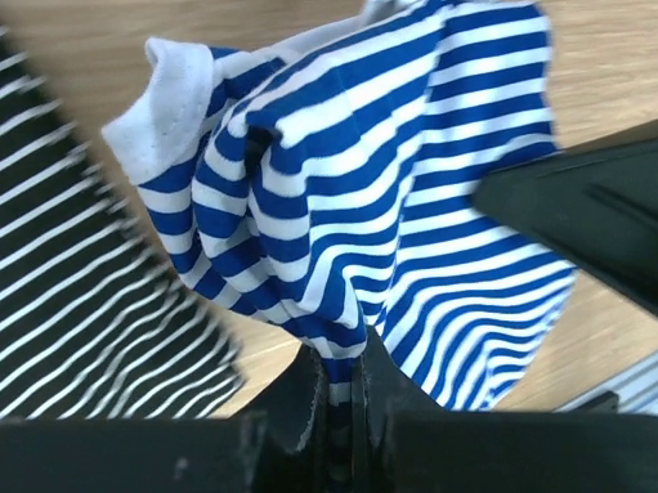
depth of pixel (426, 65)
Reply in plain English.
From the viewpoint of this photo, pixel (426, 65) is 14.9 cm away.
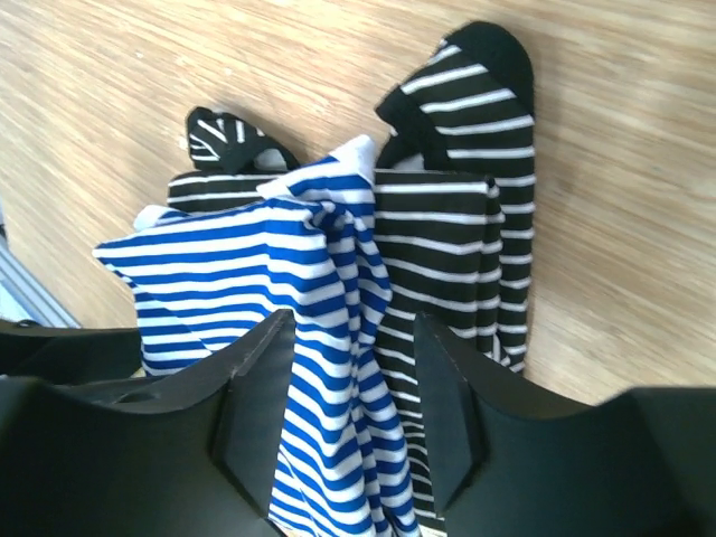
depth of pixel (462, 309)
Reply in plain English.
From the viewpoint of this photo, pixel (462, 309) is 14.5 cm away.
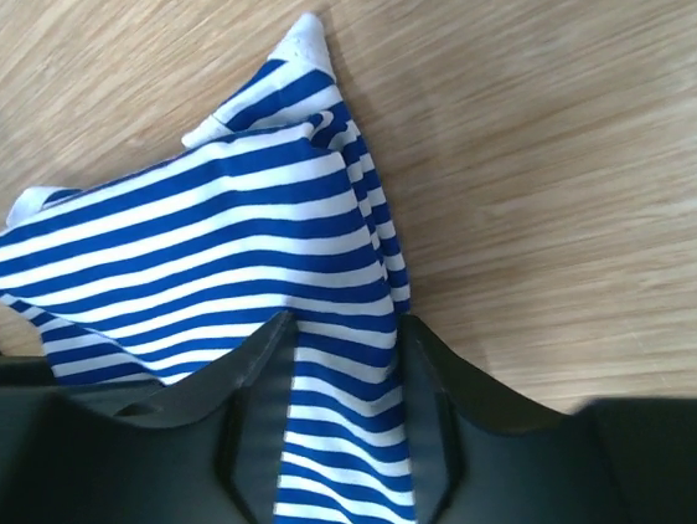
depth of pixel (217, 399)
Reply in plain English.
From the viewpoint of this photo, pixel (217, 399) is 8.1 cm away.
